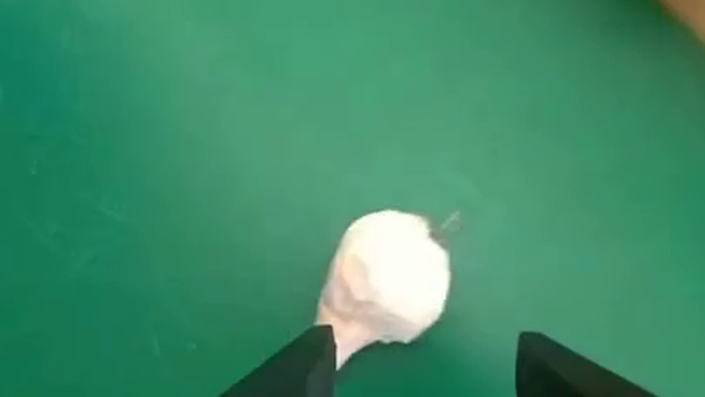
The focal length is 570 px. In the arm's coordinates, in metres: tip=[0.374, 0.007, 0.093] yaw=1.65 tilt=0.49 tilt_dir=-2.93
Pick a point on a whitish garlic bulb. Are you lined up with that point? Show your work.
Whitish garlic bulb: pixel (382, 303)
Where the gripper would land: (424, 338)
Gap right in the picture ≈ -0.013 m
Gap up in the picture ≈ 0.011 m
Picture right, in the arm's axes = (cos(yaw), sin(yaw)) = (cos(1.65), sin(1.65)) = (-0.079, 0.997)
Picture up, in the arm's axes = (-sin(yaw), cos(yaw)) = (-0.997, -0.079)
Move = gap right · picture right + gap up · picture up = -0.013 · (-0.079, 0.997) + 0.011 · (-0.997, -0.079) = (-0.010, -0.014) m
Target = tip + move = (0.374, 0.007) + (-0.010, -0.014) = (0.364, -0.007) m
Length of the move = √((-0.010)² + (-0.014)²) = 0.017 m
Lined up (within 0.02 m)? 0.017 < 0.02, so yes
